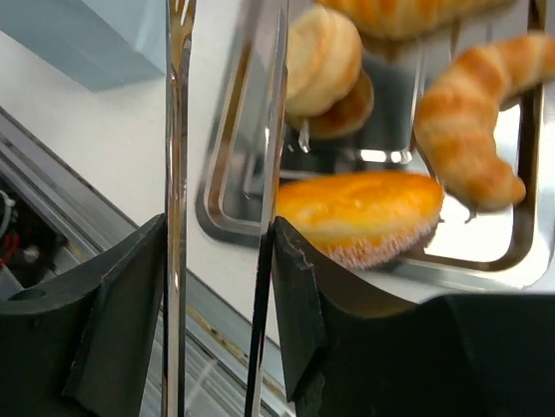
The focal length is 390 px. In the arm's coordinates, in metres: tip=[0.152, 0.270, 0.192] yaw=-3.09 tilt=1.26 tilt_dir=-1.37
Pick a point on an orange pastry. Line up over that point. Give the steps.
Orange pastry: at (362, 217)
Going straight down, the gripper lands at: (328, 274)
Offset right in the image ≈ 0.037 m
Offset up in the image ≈ 0.026 m
Image right, in the arm's axes = (cos(yaw), sin(yaw)) = (cos(-3.09), sin(-3.09)) = (-0.999, -0.052)
Image up, in the arm's axes = (-sin(yaw), cos(yaw)) = (0.052, -0.999)
Move = offset right × image right + offset up × image up = 0.037 × (-0.999, -0.052) + 0.026 × (0.052, -0.999) = (-0.036, -0.028) m
New position = tip + move = (0.152, 0.270) + (-0.036, -0.028) = (0.116, 0.242) m
Length of the move = √((-0.036)² + (-0.028)²) = 0.046 m
Already lined up (within 0.02 m)? 0.046 ≥ 0.02, so no
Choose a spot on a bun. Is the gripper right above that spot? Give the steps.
Bun: at (325, 44)
Going straight down, the gripper lands at: (328, 274)
Offset right in the image ≈ 0.026 m
Offset up in the image ≈ 0.151 m
Image right, in the arm's axes = (cos(yaw), sin(yaw)) = (cos(-3.09), sin(-3.09)) = (-0.999, -0.052)
Image up, in the arm's axes = (-sin(yaw), cos(yaw)) = (0.052, -0.999)
Move = offset right × image right + offset up × image up = 0.026 × (-0.999, -0.052) + 0.151 × (0.052, -0.999) = (-0.018, -0.152) m
New position = tip + move = (0.152, 0.270) + (-0.018, -0.152) = (0.134, 0.118) m
Length of the move = √((-0.018)² + (-0.152)²) = 0.153 m
Lined up (within 0.02 m)? 0.153 ≥ 0.02, so no
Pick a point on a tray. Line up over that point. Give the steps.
Tray: at (498, 251)
Going straight down, the gripper lands at: (328, 274)
Offset right in the image ≈ 0.114 m
Offset up in the image ≈ 0.009 m
Image right, in the arm's axes = (cos(yaw), sin(yaw)) = (cos(-3.09), sin(-3.09)) = (-0.999, -0.052)
Image up, in the arm's axes = (-sin(yaw), cos(yaw)) = (0.052, -0.999)
Move = offset right × image right + offset up × image up = 0.114 × (-0.999, -0.052) + 0.009 × (0.052, -0.999) = (-0.113, -0.015) m
New position = tip + move = (0.152, 0.270) + (-0.113, -0.015) = (0.039, 0.255) m
Length of the move = √((-0.113)² + (-0.015)²) = 0.114 m
Already lined up (within 0.02 m)? 0.114 ≥ 0.02, so no
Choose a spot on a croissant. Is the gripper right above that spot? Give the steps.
Croissant: at (456, 114)
Going straight down, the gripper lands at: (328, 274)
Offset right in the image ≈ 0.100 m
Offset up in the image ≈ 0.091 m
Image right, in the arm's axes = (cos(yaw), sin(yaw)) = (cos(-3.09), sin(-3.09)) = (-0.999, -0.052)
Image up, in the arm's axes = (-sin(yaw), cos(yaw)) = (0.052, -0.999)
Move = offset right × image right + offset up × image up = 0.100 × (-0.999, -0.052) + 0.091 × (0.052, -0.999) = (-0.095, -0.096) m
New position = tip + move = (0.152, 0.270) + (-0.095, -0.096) = (0.057, 0.174) m
Length of the move = √((-0.095)² + (-0.096)²) = 0.135 m
Lined up (within 0.02 m)? 0.135 ≥ 0.02, so no
